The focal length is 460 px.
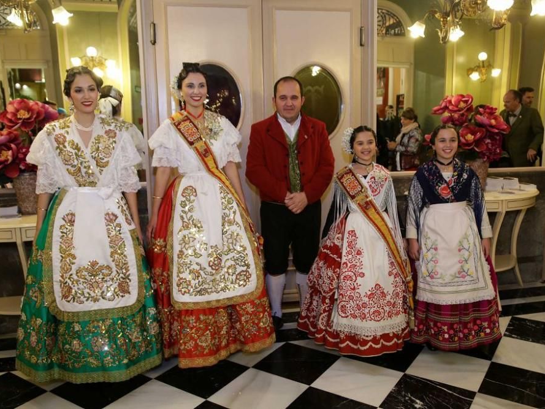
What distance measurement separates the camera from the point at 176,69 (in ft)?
9.80

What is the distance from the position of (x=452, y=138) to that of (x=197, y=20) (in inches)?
68.6

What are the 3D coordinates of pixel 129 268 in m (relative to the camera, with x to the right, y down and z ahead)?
(-0.68, 0.31, 2.20)

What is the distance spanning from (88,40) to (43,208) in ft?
4.18

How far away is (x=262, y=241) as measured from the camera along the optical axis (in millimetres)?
2543

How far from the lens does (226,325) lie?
7.79ft

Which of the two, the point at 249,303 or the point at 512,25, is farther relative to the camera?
the point at 512,25

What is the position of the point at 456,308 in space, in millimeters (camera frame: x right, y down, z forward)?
(950, 535, 2384)

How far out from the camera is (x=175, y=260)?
89.3 inches

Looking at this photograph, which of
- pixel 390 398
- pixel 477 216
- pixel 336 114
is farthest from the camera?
pixel 336 114

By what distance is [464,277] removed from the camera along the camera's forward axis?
7.71 feet

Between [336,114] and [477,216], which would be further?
[336,114]

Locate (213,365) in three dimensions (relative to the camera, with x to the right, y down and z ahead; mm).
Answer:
(-302, 825, 2372)

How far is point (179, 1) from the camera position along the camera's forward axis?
2928 mm

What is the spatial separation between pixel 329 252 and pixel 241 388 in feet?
2.69

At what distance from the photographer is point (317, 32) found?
10.3 feet

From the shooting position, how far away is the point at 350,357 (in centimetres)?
247

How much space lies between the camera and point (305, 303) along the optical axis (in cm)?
267

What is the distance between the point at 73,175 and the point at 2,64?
47.4 inches

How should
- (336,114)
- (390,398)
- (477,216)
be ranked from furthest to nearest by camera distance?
(336,114), (477,216), (390,398)

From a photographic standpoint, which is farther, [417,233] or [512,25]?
[512,25]

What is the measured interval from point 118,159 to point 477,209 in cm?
186

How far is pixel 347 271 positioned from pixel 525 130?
228 centimetres
